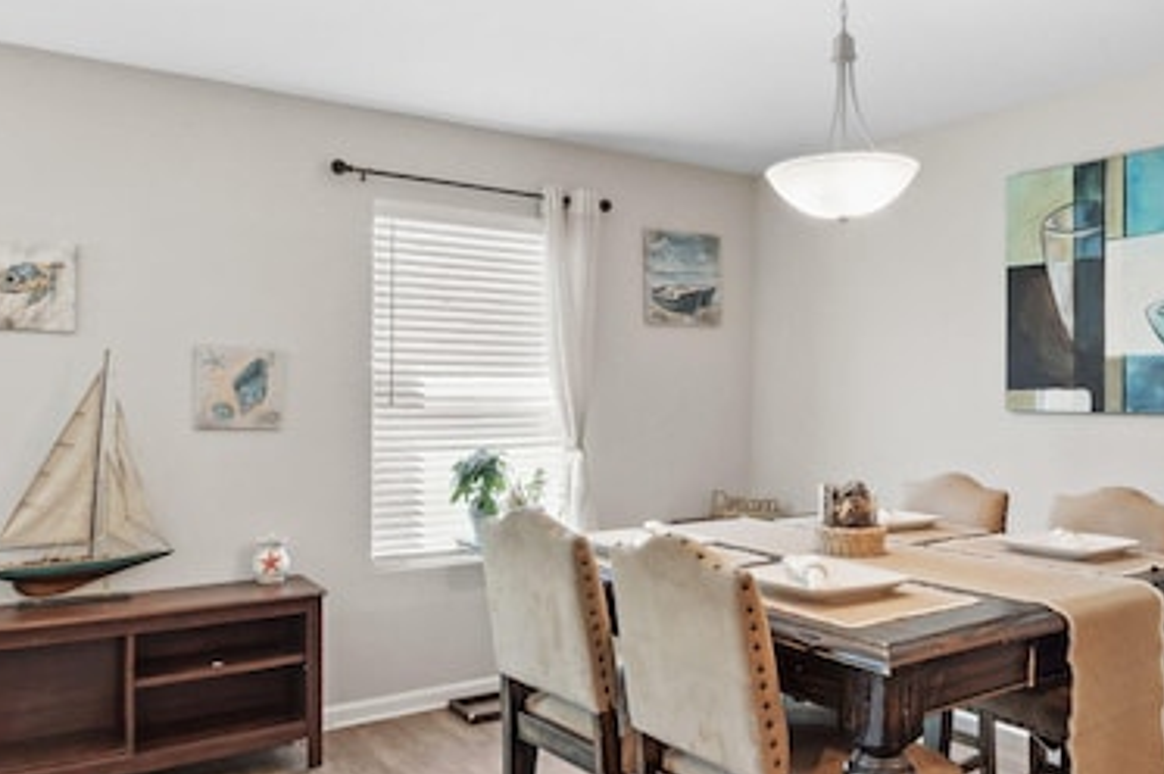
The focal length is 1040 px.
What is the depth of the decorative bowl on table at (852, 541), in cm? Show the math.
Edge pixels: (817, 543), (886, 541)
Actual span ≈ 17.5 cm
Span in the image = √((886 - 817)² + (543 - 541)²) = 69 px
Distance = focal length · actual span / span in the image = 1040 · 17.5 / 69 = 263.8 cm
